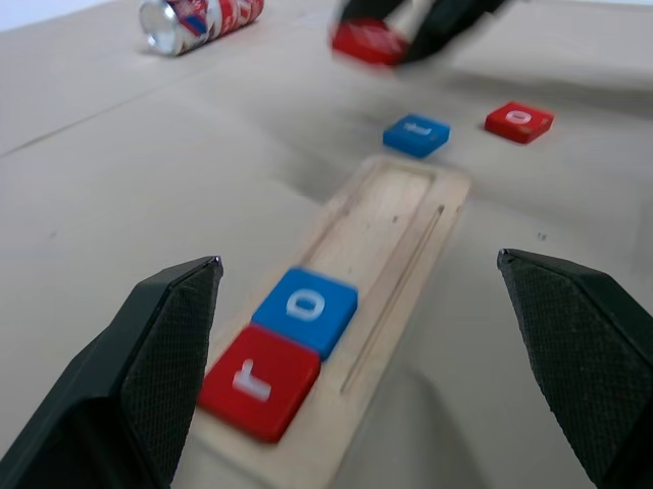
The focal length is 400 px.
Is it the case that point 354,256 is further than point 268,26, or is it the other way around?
point 268,26

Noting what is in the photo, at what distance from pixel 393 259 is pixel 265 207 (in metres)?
0.074

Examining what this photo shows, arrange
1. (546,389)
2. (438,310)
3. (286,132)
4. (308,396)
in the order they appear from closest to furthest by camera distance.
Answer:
1. (546,389)
2. (308,396)
3. (438,310)
4. (286,132)

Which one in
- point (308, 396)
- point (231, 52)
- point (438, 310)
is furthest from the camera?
point (231, 52)

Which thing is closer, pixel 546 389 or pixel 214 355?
pixel 546 389

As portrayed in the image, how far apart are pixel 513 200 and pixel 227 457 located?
0.171 metres

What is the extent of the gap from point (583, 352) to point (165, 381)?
74 millimetres

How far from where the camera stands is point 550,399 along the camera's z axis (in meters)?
0.080

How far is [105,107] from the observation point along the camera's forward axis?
31.1 cm

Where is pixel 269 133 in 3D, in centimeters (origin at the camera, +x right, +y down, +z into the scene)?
(-3.7, -7.2, 26.4)

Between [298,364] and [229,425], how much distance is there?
28 millimetres

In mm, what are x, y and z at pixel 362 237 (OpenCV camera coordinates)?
(17, -3, 186)

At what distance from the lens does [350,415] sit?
0.125 m

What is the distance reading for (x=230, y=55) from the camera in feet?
1.261

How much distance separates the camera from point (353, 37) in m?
0.167

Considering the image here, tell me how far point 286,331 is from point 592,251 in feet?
0.444

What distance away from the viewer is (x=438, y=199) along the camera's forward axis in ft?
0.668

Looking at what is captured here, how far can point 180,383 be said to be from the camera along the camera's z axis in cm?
7.4

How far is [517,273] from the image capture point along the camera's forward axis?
0.310ft

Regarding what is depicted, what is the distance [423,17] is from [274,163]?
11.3 centimetres

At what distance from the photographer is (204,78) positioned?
1.125ft

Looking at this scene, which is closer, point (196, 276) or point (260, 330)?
point (196, 276)

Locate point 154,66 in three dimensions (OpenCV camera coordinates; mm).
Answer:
(-160, -166, 374)
